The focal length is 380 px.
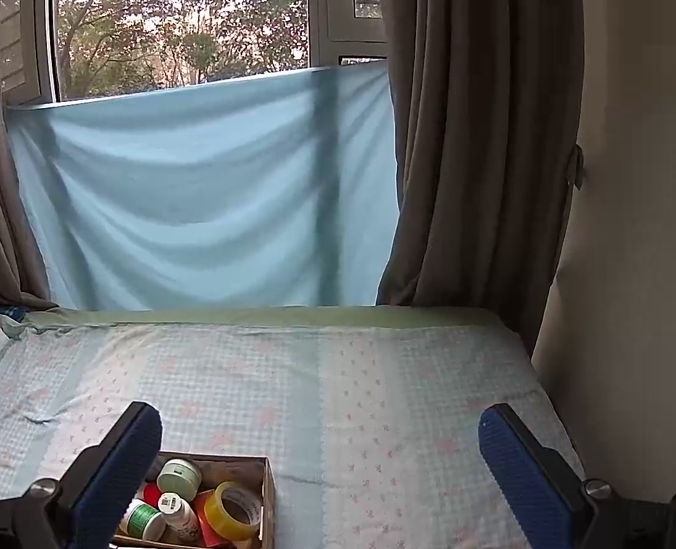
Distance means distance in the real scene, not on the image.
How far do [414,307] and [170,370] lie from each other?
66.1 cm

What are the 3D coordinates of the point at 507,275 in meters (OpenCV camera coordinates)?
(0.494, -0.004, 1.025)

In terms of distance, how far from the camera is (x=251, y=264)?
1195 mm

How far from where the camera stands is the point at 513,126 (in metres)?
0.802

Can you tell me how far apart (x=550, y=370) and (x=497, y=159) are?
2.024ft

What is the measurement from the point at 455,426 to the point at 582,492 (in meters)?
0.695

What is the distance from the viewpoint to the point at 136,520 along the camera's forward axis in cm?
43.8

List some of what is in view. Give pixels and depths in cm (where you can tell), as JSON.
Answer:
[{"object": "pale green jar", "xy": [179, 478], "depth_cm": 49.3}, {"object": "yellow tape roll", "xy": [232, 510]}, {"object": "green-labelled bottle", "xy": [142, 520], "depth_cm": 44.0}, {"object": "small open cardboard box", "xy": [267, 501], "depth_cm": 47.9}, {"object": "white bottle", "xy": [180, 513], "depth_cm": 44.1}]

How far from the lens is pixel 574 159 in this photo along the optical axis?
2.516 feet

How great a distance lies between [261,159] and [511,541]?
1081mm

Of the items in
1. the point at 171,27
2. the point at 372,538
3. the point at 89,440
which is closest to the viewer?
the point at 372,538

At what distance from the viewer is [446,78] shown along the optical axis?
718 millimetres

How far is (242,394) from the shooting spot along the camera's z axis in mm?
762

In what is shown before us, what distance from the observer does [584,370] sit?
31.44 inches

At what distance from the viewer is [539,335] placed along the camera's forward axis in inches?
40.65

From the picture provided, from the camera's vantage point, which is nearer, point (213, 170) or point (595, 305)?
point (595, 305)

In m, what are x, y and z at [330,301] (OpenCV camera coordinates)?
(-0.025, 0.092, 1.282)

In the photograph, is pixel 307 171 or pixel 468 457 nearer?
pixel 468 457
